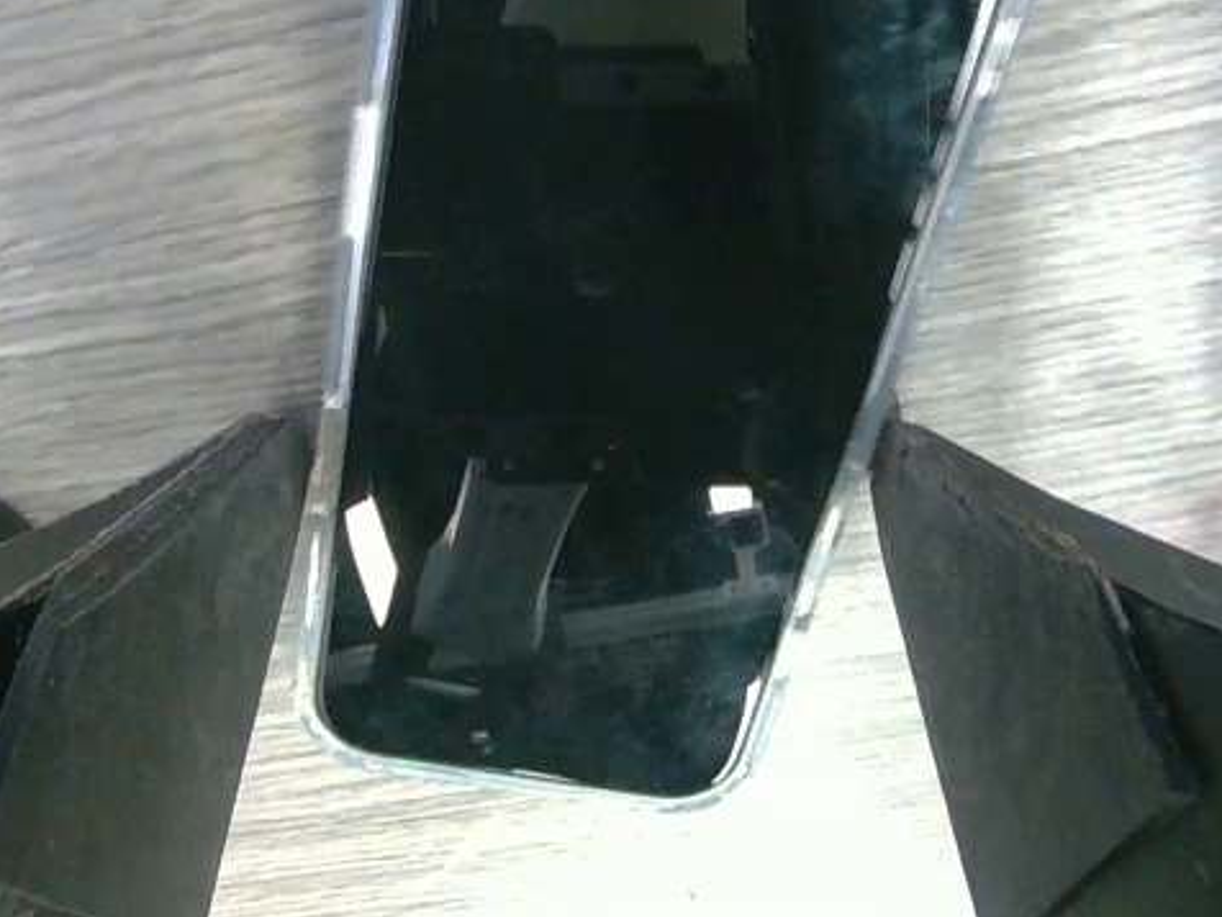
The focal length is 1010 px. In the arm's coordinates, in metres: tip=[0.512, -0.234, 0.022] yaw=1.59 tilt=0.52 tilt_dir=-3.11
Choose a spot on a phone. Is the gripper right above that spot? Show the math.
Phone: pixel (661, 281)
Where the gripper would land: (588, 434)
Gap right in the picture ≈ 0.010 m
Gap up in the picture ≈ 0.026 m
Picture right, in the arm's axes = (cos(yaw), sin(yaw)) = (cos(1.59), sin(1.59)) = (-0.019, 1.000)
Picture up, in the arm's axes = (-sin(yaw), cos(yaw)) = (-1.000, -0.019)
Move = gap right · picture right + gap up · picture up = 0.010 · (-0.019, 1.000) + 0.026 · (-1.000, -0.019) = (-0.026, 0.010) m
Goal = tip + move = (0.512, -0.234) + (-0.026, 0.010) = (0.486, -0.224) m
Length of the move = √((-0.026)² + 0.010²) = 0.028 m
Lined up (within 0.02 m)? 0.028 ≥ 0.02, so no
